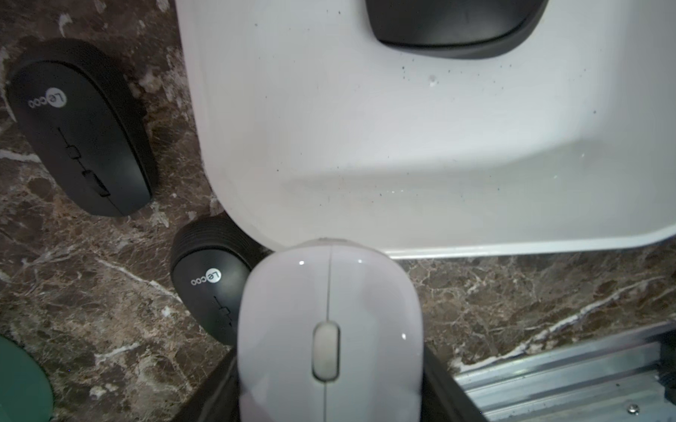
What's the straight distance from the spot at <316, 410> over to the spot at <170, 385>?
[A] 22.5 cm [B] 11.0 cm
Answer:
A
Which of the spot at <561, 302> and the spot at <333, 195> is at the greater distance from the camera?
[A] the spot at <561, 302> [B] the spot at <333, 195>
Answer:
A
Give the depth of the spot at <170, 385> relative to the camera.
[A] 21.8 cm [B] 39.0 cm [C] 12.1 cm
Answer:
A
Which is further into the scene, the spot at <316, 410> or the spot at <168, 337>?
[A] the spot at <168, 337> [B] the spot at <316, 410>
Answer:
A
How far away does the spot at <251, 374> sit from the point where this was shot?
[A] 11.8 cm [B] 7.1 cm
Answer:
B
